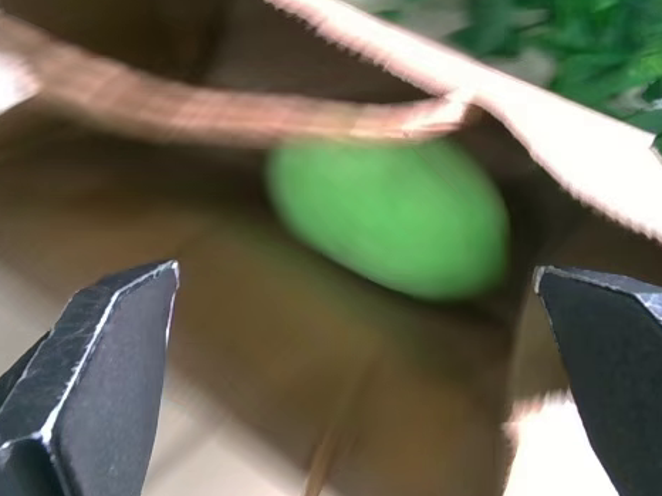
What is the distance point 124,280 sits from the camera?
83mm

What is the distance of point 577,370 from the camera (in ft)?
0.30

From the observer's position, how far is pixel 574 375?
0.09 meters

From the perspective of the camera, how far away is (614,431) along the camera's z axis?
0.08 m

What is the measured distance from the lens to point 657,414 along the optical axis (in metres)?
0.07

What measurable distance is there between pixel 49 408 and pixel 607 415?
75 mm

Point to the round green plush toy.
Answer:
(385, 213)

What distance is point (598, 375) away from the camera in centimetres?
8.6

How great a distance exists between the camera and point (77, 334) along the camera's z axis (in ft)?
0.22

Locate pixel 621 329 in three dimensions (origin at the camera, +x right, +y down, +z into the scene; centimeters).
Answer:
(4.1, 1.1, 8.0)

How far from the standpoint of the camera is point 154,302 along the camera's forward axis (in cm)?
8.8

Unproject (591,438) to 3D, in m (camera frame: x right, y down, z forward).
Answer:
(0.040, 0.029, 0.087)

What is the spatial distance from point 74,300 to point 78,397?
0.059 feet

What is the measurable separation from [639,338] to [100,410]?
0.228 ft
